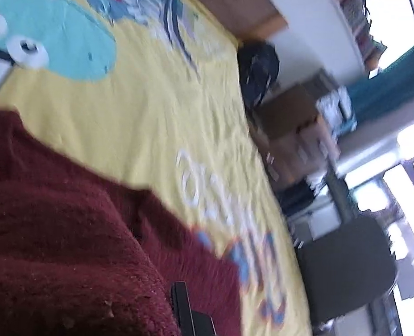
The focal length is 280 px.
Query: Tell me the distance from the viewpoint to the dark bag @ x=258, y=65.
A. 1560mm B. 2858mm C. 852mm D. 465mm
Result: A
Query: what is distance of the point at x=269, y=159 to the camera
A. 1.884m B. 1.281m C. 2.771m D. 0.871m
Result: A
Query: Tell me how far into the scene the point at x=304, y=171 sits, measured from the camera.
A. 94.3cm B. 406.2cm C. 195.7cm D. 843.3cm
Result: C
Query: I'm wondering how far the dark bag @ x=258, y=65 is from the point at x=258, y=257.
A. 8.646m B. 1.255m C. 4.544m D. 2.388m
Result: B
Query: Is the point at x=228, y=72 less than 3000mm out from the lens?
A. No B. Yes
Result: B
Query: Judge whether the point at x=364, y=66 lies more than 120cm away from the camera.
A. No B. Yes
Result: B
